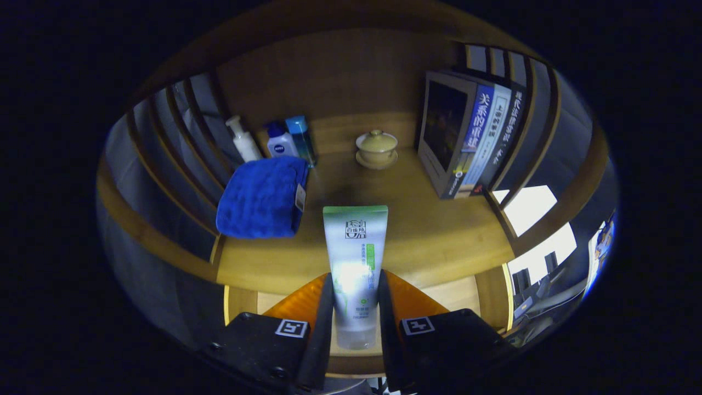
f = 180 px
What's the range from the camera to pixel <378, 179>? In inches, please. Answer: approx. 16.5 in
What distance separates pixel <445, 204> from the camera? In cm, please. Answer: approx. 36.1 cm
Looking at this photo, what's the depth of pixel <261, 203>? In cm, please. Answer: approx. 31.5 cm
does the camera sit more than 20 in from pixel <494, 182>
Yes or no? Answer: no
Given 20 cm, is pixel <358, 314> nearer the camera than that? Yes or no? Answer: yes
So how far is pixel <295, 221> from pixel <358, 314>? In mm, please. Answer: approx. 252 mm
